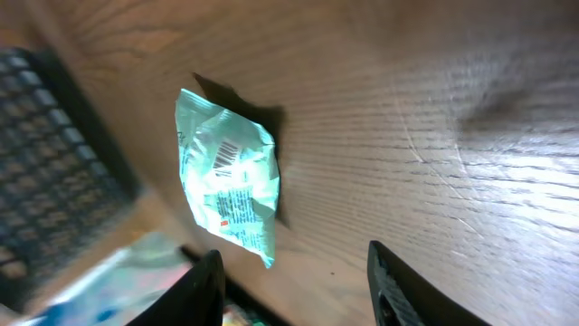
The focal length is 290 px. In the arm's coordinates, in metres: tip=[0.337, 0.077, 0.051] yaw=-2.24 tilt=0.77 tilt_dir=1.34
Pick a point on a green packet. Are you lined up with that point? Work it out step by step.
Green packet: at (228, 164)
Going straight down, the gripper lands at: (381, 168)
Gap right in the image: about -0.081 m
Gap up in the image: about -0.030 m
Image right, in the arm's axes = (cos(yaw), sin(yaw)) = (cos(-2.24), sin(-2.24)) = (-0.620, -0.784)
Image up, in the arm's axes = (-sin(yaw), cos(yaw)) = (0.784, -0.620)
Move = gap right * image right + gap up * image up = -0.081 * (-0.620, -0.784) + (-0.030) * (0.784, -0.620) = (0.027, 0.082) m
New position = tip + move = (0.337, 0.077) + (0.027, 0.082) = (0.364, 0.159) m
Distance to move = sqrt(0.027^2 + 0.082^2) = 0.086 m
Lined up (within 0.02 m)? 0.086 >= 0.02, so no
